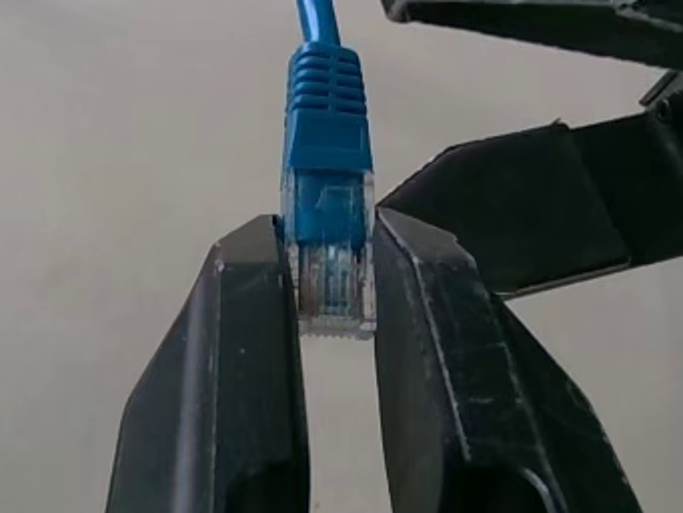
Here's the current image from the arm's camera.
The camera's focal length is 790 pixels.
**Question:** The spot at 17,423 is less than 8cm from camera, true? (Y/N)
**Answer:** N

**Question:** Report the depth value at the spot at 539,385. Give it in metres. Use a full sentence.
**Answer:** The spot at 539,385 has a depth from the camera of 0.070m.

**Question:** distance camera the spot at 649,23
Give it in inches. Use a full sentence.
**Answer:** The spot at 649,23 sits 2.9in from the camera.

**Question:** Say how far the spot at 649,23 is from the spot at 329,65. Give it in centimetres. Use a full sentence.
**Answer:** A string stretched from the spot at 649,23 to the spot at 329,65 would measure 4.9cm.

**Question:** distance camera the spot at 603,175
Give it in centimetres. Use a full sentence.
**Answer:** The estimated depth of the spot at 603,175 from the camera is 14.2cm.

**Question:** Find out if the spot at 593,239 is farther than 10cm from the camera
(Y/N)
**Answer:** Y

